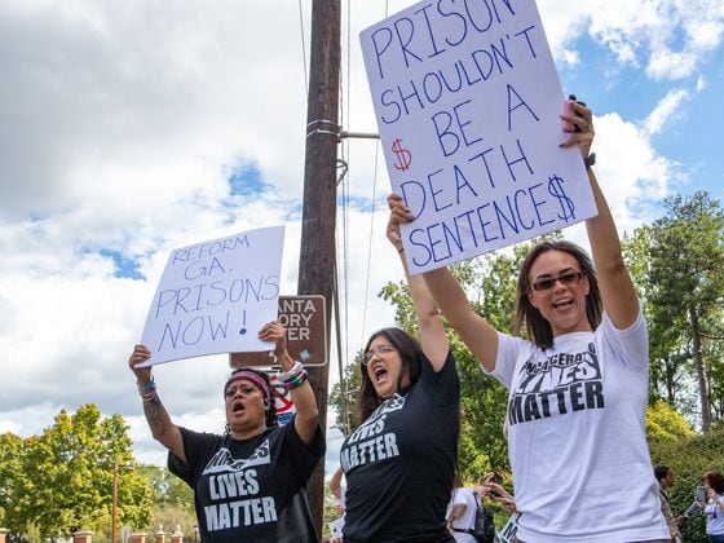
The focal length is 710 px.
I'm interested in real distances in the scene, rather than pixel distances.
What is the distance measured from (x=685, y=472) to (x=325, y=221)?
13.2 metres

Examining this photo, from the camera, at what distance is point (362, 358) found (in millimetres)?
3467

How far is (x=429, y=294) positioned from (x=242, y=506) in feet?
4.15

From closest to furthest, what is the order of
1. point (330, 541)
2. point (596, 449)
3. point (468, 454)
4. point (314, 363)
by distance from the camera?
point (596, 449) → point (330, 541) → point (314, 363) → point (468, 454)

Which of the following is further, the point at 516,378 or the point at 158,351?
the point at 158,351

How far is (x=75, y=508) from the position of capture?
45973mm

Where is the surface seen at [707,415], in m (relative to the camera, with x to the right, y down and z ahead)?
(16.22, 6.76, 33.35)

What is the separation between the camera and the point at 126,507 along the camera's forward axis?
4837 centimetres

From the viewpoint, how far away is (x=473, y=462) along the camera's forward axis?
2602 centimetres

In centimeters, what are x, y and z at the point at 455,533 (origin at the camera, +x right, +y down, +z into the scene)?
(64, 179, 486)

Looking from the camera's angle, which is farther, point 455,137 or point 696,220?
point 696,220

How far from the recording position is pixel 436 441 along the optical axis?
2851 millimetres

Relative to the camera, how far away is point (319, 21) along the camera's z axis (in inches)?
230

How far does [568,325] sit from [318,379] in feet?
9.43

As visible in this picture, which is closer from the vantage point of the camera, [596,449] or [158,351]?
[596,449]

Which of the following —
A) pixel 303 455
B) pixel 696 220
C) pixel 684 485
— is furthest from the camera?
pixel 696 220

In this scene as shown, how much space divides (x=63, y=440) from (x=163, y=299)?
1912 inches

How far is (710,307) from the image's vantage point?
109 feet

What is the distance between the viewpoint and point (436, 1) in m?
2.80

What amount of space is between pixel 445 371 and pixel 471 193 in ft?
2.70

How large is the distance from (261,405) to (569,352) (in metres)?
1.72

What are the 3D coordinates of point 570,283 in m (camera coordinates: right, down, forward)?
(0.69, 0.04, 2.34)

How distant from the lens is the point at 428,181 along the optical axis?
262 cm
